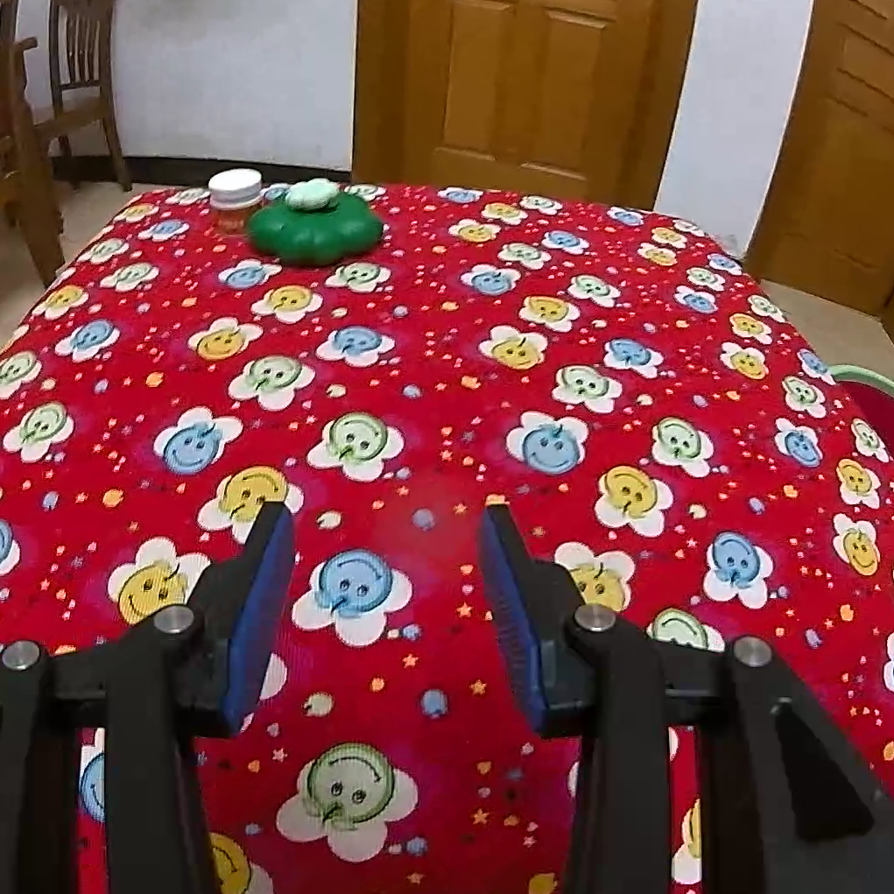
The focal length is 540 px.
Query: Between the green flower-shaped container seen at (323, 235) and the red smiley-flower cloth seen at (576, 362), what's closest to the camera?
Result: the red smiley-flower cloth
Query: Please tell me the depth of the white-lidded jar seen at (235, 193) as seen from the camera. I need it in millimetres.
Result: 365 millimetres
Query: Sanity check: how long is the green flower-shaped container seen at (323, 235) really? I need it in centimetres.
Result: 9.5 centimetres
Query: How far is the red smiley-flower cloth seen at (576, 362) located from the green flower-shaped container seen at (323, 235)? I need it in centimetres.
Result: 18.3 centimetres
